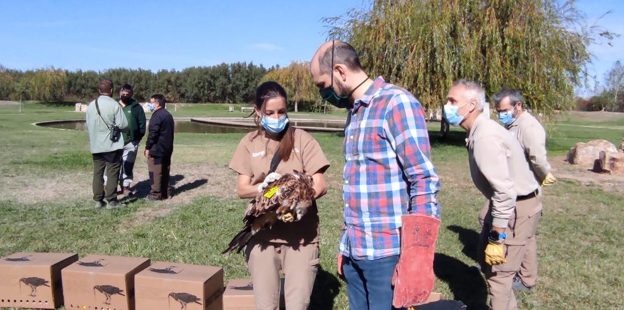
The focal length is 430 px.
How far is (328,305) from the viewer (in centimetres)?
405

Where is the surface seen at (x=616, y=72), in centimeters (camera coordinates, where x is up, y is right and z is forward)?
(1425, 5300, 7556)

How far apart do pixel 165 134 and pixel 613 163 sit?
37.0ft

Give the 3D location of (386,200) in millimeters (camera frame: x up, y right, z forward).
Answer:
(-223, 365, 2139)

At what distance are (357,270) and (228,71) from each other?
77.4m

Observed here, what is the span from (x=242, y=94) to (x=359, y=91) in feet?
251

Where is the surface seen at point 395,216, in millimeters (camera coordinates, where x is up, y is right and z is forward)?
(-302, 412, 2145)

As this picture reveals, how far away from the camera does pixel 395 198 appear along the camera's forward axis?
2.13 metres

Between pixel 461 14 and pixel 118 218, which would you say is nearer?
pixel 118 218

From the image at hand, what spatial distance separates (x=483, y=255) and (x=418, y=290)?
1806mm

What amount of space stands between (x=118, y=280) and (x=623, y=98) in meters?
82.5

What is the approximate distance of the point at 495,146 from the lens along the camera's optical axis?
295 centimetres

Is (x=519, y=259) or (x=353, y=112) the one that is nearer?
(x=353, y=112)

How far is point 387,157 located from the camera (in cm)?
212

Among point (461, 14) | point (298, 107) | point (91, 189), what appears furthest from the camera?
point (298, 107)

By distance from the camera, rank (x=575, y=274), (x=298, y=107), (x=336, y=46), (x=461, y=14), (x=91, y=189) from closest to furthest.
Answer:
1. (x=336, y=46)
2. (x=575, y=274)
3. (x=91, y=189)
4. (x=461, y=14)
5. (x=298, y=107)

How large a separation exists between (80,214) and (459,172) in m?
8.97

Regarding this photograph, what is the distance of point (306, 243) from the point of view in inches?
111

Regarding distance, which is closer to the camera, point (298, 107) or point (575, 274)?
point (575, 274)

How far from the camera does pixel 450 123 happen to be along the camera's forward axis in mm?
3305

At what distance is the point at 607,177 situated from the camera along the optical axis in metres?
11.1

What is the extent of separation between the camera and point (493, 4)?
53.7 feet

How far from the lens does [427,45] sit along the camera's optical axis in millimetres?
16453
